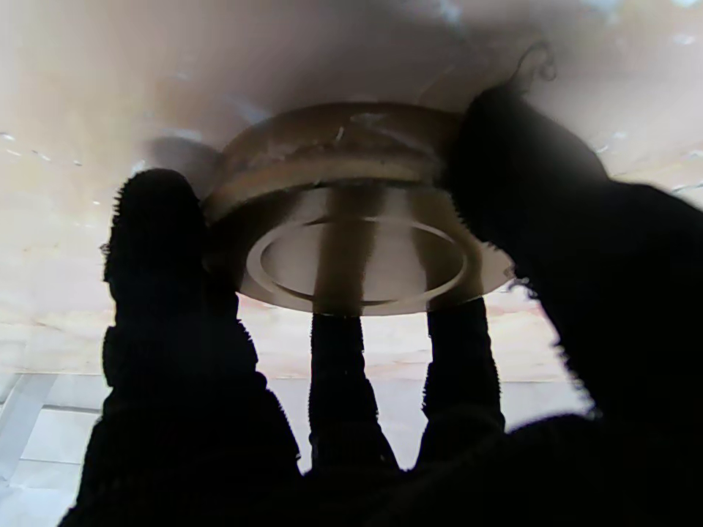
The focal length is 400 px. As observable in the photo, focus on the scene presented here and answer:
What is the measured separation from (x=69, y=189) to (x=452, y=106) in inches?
4.05

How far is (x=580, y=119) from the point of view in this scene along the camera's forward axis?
0.09 m

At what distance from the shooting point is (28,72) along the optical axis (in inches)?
2.83

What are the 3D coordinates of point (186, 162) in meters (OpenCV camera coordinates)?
(-0.042, -0.026, 0.099)

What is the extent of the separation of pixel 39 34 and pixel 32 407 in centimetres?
47.2

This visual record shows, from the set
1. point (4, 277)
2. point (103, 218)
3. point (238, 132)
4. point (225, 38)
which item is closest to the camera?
point (225, 38)

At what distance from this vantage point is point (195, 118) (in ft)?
0.28

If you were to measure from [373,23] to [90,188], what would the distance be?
0.09 meters

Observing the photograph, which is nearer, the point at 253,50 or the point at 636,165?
the point at 253,50

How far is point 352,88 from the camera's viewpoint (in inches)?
3.26

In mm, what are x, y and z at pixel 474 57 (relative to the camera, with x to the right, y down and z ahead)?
(23, -39, 77)

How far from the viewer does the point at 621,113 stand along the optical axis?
0.09 meters

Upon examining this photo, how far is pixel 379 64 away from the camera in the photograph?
0.08 meters

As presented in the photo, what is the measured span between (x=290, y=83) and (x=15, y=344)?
0.33 metres

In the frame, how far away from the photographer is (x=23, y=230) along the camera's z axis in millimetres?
126

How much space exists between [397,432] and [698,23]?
0.38m

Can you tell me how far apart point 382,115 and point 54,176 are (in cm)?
8.7

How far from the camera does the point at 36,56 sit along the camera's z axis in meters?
0.07

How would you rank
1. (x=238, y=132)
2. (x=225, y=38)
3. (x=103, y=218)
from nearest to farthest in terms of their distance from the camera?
(x=225, y=38), (x=238, y=132), (x=103, y=218)

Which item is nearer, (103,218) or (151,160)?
(151,160)

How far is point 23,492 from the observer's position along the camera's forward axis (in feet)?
1.14

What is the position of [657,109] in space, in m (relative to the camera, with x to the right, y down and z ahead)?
(0.066, -0.033, 0.090)
